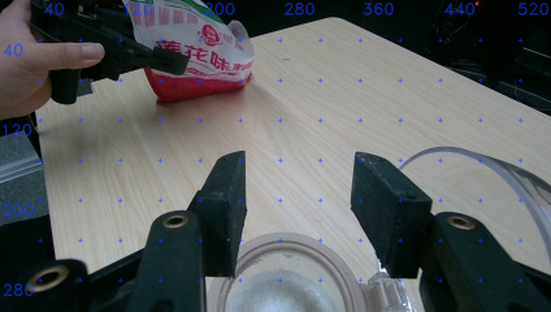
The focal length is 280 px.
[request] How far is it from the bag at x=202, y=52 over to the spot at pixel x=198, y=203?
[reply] 29.9 cm.
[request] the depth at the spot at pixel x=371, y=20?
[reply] 147.8 cm.
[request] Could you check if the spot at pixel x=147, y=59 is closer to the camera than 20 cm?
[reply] No.
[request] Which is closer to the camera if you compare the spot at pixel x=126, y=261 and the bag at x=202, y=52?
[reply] The spot at pixel x=126, y=261.
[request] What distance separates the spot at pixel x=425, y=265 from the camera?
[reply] 7.2 cm.
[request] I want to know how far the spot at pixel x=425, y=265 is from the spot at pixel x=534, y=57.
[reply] 235.7 cm.
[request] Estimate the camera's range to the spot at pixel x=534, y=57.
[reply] 172.6 cm.
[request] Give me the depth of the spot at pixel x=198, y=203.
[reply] 7.2 cm.
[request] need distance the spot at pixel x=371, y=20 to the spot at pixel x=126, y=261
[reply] 168.2 cm.
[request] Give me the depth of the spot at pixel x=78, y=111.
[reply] 39.4 cm.
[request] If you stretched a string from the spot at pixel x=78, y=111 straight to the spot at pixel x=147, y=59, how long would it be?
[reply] 18.3 cm.
